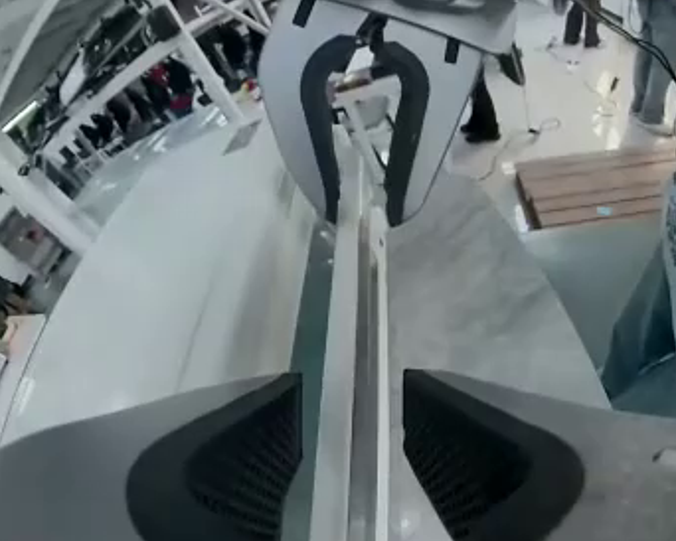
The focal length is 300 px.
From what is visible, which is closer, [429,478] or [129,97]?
[429,478]

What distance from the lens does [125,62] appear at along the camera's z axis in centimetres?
86.0

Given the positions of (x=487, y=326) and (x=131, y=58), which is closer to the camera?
(x=487, y=326)

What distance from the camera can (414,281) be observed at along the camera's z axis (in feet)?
1.366

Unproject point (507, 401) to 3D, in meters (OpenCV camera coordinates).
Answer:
(0.047, 0.039, 0.077)

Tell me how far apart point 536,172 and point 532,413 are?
5.841ft

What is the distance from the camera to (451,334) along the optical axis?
0.352 m

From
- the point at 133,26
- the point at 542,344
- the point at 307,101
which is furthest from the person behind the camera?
the point at 133,26

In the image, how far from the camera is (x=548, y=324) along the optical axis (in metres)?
0.299

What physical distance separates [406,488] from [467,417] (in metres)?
0.277

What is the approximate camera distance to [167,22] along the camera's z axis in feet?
2.085

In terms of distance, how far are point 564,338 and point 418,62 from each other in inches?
12.76

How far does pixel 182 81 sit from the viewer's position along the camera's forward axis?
1.486m

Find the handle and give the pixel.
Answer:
(364,287)

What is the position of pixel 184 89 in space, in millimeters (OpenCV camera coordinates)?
(-968, -1078, 1532)

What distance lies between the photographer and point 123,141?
6.545 ft

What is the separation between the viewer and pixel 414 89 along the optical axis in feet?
0.408
